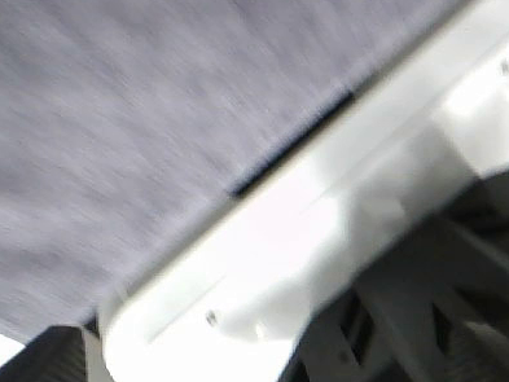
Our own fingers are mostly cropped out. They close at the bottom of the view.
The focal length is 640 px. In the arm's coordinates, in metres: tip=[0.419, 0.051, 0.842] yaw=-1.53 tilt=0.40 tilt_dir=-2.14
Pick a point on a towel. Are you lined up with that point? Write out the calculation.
Towel: at (114, 75)
Spot straight below the gripper: (154, 126)
Offset right in the image: about -0.011 m
Offset up in the image: about 0.018 m
Image right, in the arm's axes = (cos(yaw), sin(yaw)) = (cos(-1.53), sin(-1.53)) = (0.041, -0.999)
Image up, in the arm's axes = (-sin(yaw), cos(yaw)) = (0.999, 0.041)
Move = offset right * image right + offset up * image up = -0.011 * (0.041, -0.999) + 0.018 * (0.999, 0.041) = (0.018, 0.012) m
Target = tip + move = (0.419, 0.051) + (0.018, 0.012) = (0.437, 0.063) m
Distance to move = sqrt(0.018^2 + 0.012^2) = 0.022 m
Lined up (within 0.02 m)? 0.022 >= 0.02, so no
